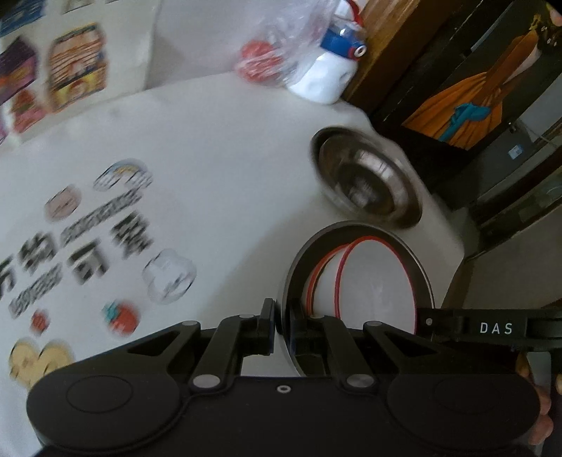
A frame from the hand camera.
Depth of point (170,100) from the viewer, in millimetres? 294 millimetres
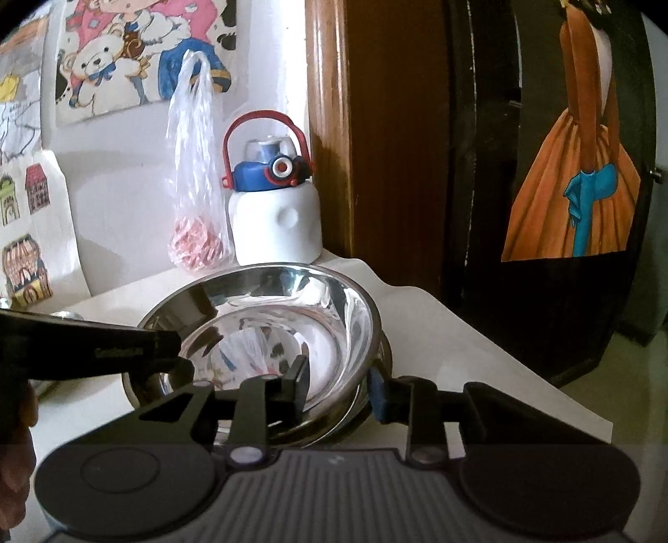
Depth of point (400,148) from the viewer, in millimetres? 392 millimetres
